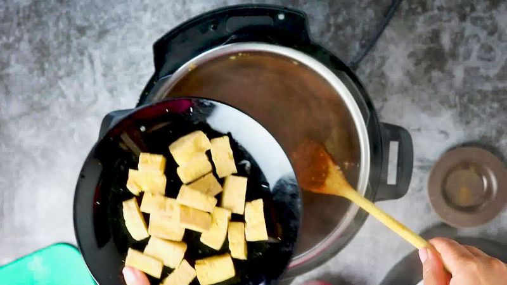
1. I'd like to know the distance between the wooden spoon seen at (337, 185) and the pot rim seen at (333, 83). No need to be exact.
Approx. 107 mm
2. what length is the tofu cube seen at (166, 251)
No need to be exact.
Approx. 38 mm
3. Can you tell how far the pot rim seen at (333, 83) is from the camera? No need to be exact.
Approx. 788 mm
